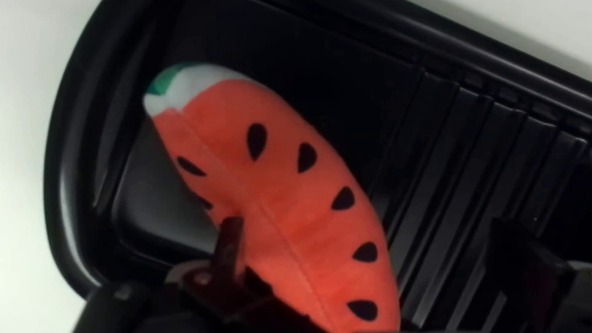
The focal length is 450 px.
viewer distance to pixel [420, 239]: 21 cm
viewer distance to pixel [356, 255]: 16 cm
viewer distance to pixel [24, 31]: 18 cm
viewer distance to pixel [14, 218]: 19 cm
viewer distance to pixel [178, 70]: 14 cm
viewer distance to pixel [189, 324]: 11 cm
